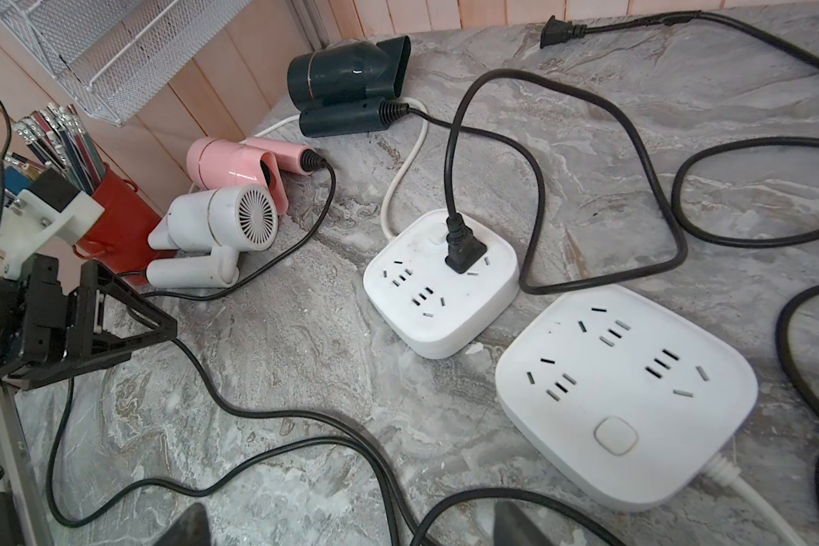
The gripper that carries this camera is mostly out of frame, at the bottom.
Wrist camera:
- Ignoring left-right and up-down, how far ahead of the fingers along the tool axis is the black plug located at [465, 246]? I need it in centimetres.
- I'd say 19.3 centimetres.
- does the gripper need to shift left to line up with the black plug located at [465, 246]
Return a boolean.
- False
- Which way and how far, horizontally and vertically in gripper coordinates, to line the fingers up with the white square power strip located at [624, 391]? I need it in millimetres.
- Go 140 millimetres to the right and 37 millimetres down.
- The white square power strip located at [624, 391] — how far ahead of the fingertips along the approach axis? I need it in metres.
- Roughly 0.098 metres.
